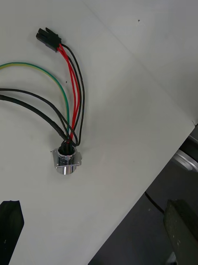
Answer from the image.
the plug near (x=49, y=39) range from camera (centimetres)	17
